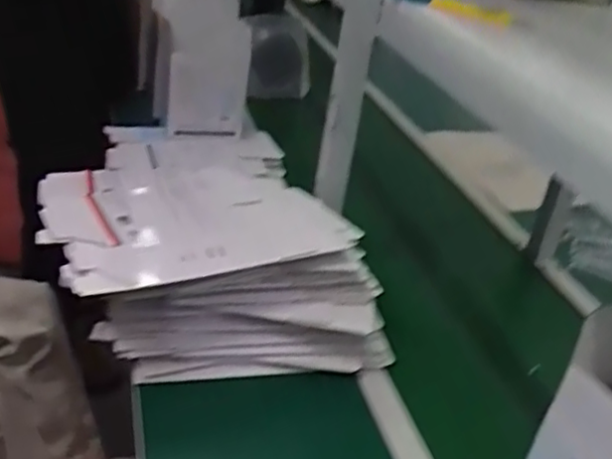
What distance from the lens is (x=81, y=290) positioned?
2.371 ft

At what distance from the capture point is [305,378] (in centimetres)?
89.6

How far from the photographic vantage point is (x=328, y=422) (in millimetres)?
850

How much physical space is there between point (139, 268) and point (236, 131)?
81.3 centimetres

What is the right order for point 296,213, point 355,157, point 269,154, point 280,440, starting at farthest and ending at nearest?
1. point 269,154
2. point 355,157
3. point 296,213
4. point 280,440

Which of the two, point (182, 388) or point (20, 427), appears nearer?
point (182, 388)

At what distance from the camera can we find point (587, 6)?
110.7 centimetres

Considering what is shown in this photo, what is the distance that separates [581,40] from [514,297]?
1.771 ft

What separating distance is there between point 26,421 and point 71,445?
4.01 inches

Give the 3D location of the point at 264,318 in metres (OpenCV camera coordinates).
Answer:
(-0.054, 0.116, 0.873)

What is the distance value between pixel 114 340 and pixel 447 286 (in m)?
0.804

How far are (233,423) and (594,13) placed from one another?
2.807ft

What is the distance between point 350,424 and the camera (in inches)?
33.32

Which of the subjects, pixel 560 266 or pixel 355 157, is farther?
pixel 560 266

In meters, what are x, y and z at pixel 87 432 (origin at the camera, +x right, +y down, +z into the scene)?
(-0.425, 0.396, 1.300)

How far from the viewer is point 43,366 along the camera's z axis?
44.90 inches

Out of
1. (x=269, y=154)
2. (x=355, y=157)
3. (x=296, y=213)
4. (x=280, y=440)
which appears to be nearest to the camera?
(x=280, y=440)

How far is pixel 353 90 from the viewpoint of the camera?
990mm

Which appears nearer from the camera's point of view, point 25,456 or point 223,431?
point 223,431

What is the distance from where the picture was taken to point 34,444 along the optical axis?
1.197 metres

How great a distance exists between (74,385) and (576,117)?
3.483 feet

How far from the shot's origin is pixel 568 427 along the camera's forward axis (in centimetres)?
67.0

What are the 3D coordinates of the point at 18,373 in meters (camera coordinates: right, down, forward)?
(-0.488, 0.244, 1.128)
